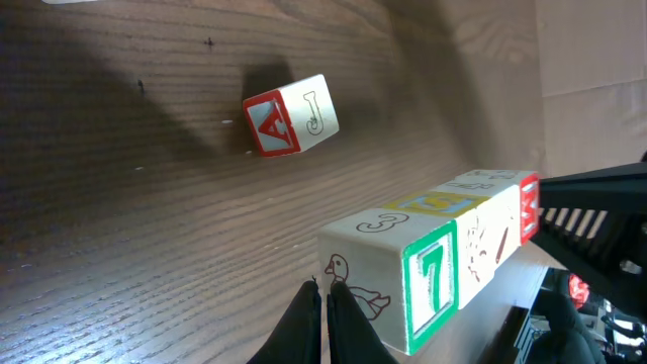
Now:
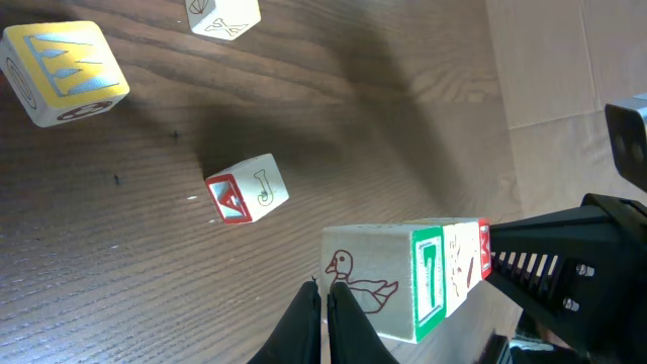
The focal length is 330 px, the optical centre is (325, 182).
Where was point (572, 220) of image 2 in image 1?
moved
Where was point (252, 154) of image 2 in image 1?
[293, 80]
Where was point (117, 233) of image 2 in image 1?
[142, 152]
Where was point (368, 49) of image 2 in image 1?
out of view
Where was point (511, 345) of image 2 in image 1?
[531, 318]
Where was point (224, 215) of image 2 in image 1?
[264, 147]
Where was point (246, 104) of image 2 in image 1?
[288, 20]
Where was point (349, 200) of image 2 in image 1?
[391, 149]
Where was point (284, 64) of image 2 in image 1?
out of view
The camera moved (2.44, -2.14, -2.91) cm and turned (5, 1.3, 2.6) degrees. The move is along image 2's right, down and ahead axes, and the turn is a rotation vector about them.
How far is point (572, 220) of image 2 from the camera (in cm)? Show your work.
Same point in image 1: it moved, so can't triangulate
Estimated depth ≈ 17.2 cm
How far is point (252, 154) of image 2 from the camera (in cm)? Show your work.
Same point in image 1: (293, 80)
Lens distortion: small
With the camera's turn undone = (293, 80) rotated by (-5, -1.3, -2.6) degrees = (282, 112)
Shift in y = 112 - 154 = -42 px
Pixels from centre = 112 - 182 = -70 px
Depth = (focal length · move down - pixels from centre · move ahead) / shift = (330 · (-2.14) - (-70) · (-2.91)) / (-42) = (-706.2 - 203.7) / (-42) = -909.9 / (-42) = 21.7 cm
